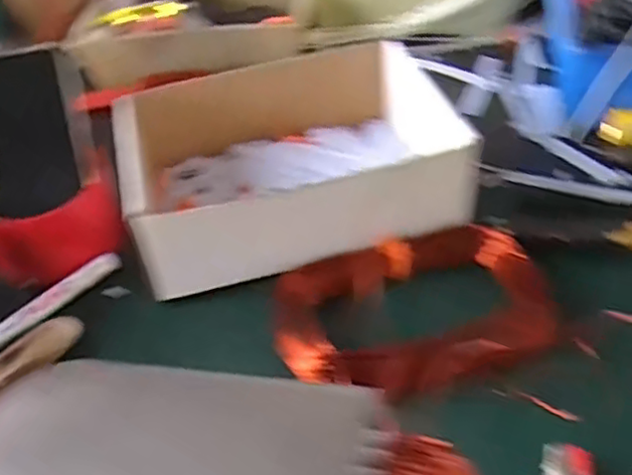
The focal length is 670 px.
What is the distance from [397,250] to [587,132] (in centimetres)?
21.8

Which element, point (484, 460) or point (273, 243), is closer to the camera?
point (484, 460)

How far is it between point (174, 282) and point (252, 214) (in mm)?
76

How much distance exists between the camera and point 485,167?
57.5 cm

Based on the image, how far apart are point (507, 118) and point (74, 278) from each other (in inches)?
16.15

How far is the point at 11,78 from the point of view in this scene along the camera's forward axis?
549 mm

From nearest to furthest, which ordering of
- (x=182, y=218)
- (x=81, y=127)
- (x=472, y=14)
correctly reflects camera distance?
1. (x=182, y=218)
2. (x=81, y=127)
3. (x=472, y=14)

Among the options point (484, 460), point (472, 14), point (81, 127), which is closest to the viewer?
point (484, 460)

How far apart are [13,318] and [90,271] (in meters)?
0.062

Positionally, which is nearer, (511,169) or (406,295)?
(406,295)

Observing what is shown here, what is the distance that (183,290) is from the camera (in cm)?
48.7

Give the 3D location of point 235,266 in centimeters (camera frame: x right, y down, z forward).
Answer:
(-5.8, 2.1, 48.6)

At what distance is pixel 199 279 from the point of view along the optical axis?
0.484m

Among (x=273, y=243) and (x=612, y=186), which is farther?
(x=612, y=186)

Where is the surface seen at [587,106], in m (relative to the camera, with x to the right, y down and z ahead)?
(0.228, -0.111, 0.566)

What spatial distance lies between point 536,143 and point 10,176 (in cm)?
44.7

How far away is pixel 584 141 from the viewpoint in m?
0.585

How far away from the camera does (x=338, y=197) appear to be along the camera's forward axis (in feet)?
1.539

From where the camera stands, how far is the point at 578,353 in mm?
417

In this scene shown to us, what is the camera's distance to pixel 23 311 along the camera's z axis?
481mm

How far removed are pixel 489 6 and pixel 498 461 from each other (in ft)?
1.739

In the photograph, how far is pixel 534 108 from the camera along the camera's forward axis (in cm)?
64.3

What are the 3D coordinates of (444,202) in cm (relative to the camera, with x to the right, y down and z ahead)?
(9.3, -2.5, 48.6)
